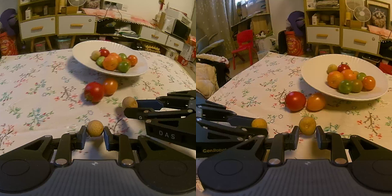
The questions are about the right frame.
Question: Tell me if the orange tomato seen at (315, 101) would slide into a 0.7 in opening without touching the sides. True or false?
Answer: False

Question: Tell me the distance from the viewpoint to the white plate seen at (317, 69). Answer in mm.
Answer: About 277 mm.

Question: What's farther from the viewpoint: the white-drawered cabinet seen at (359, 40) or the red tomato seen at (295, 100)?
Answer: I think the white-drawered cabinet.

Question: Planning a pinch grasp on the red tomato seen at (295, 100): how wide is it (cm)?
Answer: I'd put it at 4 cm.

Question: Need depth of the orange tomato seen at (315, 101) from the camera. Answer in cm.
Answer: 20 cm.

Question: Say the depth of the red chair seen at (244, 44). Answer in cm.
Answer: Depth: 130 cm.

